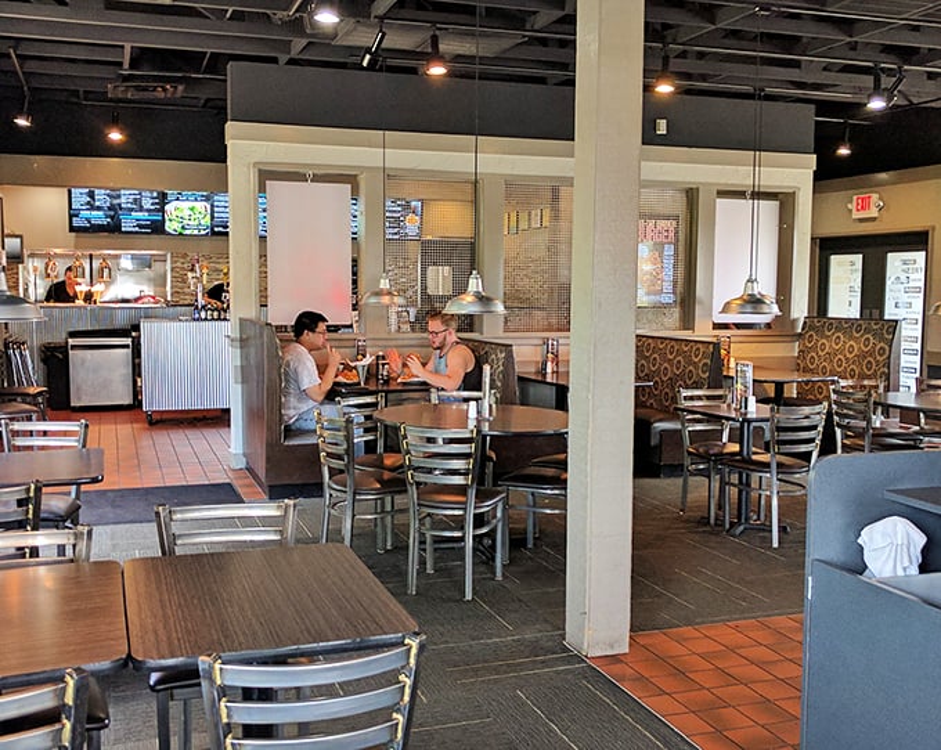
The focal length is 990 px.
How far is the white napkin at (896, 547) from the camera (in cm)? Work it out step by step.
Opposite edges: (857, 540), (927, 540)
Real span ≈ 19.1 cm
Span in the image = 927 - 857 = 70 px
Depth = focal length * real span / span in the image = 990 * 19.1 / 70 = 270.1 cm
